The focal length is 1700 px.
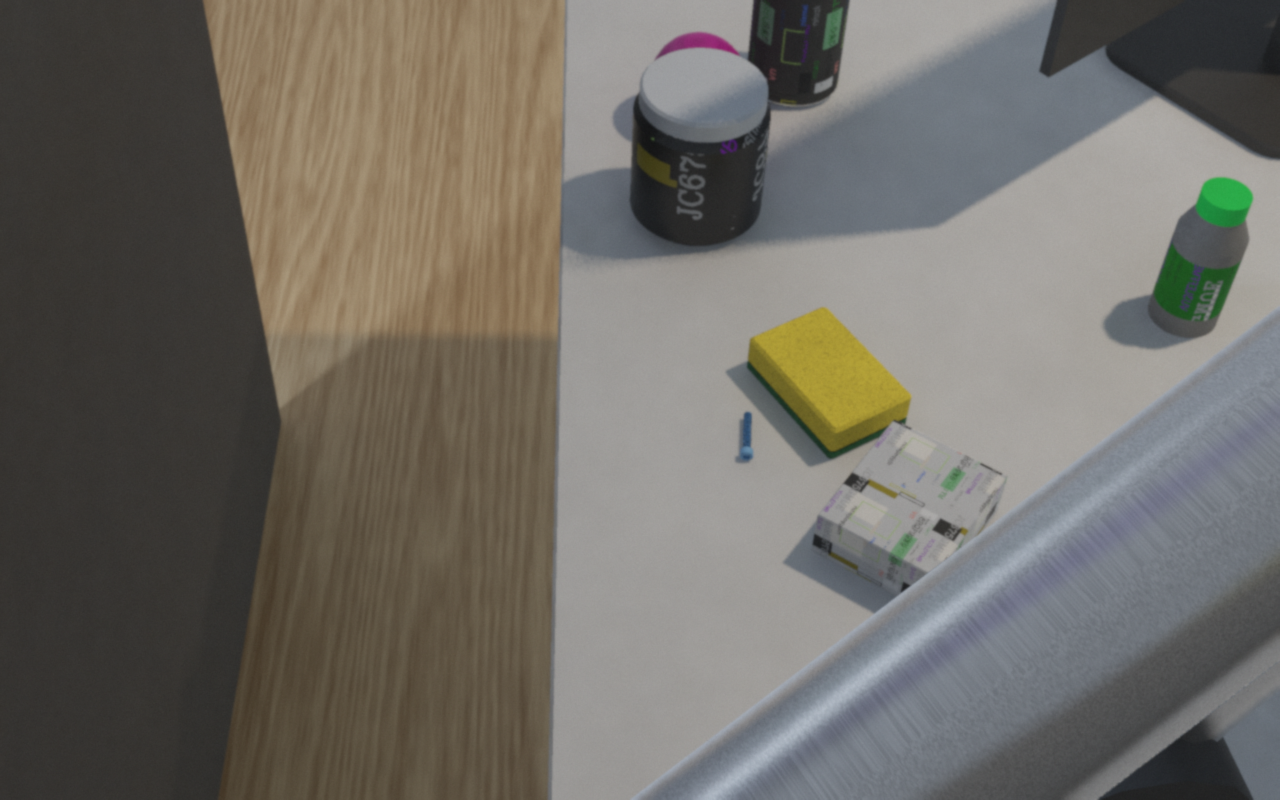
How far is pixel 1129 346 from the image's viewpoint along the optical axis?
1051 millimetres

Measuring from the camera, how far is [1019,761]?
46.7cm

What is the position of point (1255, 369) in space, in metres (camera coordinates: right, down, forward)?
(0.177, -0.009, 0.488)

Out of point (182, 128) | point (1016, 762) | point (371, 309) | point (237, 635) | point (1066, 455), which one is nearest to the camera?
point (1016, 762)

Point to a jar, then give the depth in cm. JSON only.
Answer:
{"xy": [699, 146], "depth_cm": 103.7}

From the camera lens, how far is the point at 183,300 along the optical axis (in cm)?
144.7

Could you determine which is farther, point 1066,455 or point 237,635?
point 237,635

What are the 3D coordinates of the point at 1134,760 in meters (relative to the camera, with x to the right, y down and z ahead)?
(0.140, 0.102, 0.482)

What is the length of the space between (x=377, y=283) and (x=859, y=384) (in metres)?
1.20

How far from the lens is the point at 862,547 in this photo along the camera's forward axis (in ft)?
2.97

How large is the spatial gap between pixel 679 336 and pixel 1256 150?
1.469 ft

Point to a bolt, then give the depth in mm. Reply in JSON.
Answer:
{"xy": [747, 433], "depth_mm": 984}

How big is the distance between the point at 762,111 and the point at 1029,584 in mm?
613

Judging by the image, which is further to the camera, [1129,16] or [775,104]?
[775,104]

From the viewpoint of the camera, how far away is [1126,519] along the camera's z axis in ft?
1.56

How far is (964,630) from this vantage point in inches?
18.81

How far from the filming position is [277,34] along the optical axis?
2423 millimetres

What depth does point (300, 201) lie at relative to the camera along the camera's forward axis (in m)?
2.18

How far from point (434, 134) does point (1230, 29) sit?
1.25 meters
